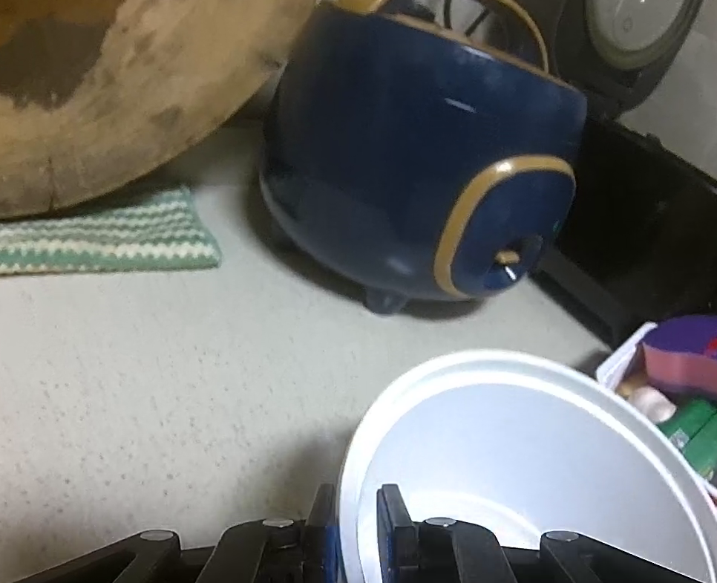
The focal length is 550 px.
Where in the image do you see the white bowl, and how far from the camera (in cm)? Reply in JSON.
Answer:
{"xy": [537, 466], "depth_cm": 19.3}

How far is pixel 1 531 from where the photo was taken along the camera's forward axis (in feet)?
0.54

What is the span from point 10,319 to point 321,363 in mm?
180

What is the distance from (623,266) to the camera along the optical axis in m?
0.43

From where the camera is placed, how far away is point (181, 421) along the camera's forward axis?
0.801 feet

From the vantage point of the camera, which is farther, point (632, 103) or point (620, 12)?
point (632, 103)

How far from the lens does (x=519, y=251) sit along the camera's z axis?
35.8 centimetres

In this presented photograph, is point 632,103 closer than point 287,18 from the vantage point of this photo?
No

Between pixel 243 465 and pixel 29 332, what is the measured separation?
0.455 ft

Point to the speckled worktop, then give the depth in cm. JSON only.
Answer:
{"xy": [55, 408], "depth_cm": 22.3}

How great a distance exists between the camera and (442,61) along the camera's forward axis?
0.921 ft

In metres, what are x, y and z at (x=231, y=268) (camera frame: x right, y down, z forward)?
(-0.086, -0.017, 0.370)

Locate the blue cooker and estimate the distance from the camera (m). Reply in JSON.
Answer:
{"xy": [424, 170], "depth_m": 0.302}

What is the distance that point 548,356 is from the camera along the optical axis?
407 millimetres

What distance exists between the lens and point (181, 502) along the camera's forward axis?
0.678 ft

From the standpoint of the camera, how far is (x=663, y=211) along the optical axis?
1.313 feet

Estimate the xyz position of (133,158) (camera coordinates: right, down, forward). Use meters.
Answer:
(-0.147, -0.091, 0.340)

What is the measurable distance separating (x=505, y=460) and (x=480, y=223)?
15.9 cm

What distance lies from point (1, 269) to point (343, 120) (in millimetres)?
221

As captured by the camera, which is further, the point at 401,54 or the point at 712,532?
the point at 401,54

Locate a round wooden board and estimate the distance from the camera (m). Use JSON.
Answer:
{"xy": [38, 35], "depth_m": 0.280}
